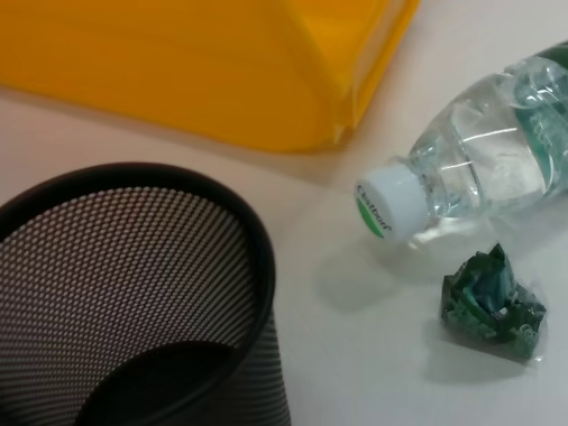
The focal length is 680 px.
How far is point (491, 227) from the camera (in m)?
0.314
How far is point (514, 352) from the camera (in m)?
0.271
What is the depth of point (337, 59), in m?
0.286
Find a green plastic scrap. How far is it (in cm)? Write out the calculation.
Position in the image: (485, 305)
Opposite edges: (461, 267), (527, 359)
Apparent span = sqrt((527 - 461)^2 + (359 - 267)^2) = 113 px
Actual span: about 4.4 cm
Distance from the camera = focal length * actual span / apparent span = 680 * 4.4 / 113 = 26.5 cm
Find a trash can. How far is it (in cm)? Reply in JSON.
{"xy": [139, 389], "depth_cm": 25.8}
